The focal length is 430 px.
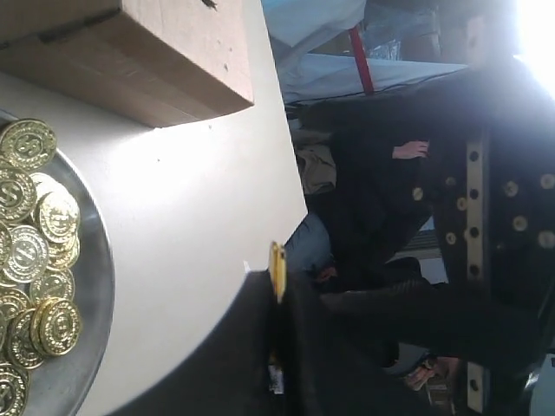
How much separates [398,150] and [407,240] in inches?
14.55

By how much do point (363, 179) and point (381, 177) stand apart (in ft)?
0.217

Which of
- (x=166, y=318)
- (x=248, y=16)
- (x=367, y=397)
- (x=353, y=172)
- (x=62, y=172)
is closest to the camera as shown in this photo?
(x=367, y=397)

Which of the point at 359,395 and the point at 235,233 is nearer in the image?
the point at 359,395

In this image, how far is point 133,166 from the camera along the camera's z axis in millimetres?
381

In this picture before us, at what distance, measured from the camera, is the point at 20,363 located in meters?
0.245

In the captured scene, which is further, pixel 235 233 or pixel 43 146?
pixel 235 233

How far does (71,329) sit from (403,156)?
1495 millimetres

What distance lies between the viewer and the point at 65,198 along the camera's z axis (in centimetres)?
28.9

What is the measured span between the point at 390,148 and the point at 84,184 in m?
1.458

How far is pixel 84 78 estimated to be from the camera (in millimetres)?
287

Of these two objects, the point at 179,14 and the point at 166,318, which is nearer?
the point at 179,14

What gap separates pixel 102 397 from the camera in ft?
0.998

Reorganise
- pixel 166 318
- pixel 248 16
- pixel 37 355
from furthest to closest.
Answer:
1. pixel 248 16
2. pixel 166 318
3. pixel 37 355

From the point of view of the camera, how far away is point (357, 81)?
2.001 m

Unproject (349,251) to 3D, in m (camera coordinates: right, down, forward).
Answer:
(0.295, 0.255, 1.722)

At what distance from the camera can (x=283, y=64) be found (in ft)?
6.402

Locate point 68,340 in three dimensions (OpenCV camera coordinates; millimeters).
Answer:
(-133, 97, 276)

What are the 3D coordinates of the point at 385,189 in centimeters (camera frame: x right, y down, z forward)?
(42.3, 0.3, 164.8)

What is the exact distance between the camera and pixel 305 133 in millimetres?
1753

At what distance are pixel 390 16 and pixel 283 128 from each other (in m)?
2.917

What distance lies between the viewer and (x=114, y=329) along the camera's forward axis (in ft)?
1.068

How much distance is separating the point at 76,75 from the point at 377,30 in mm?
3455
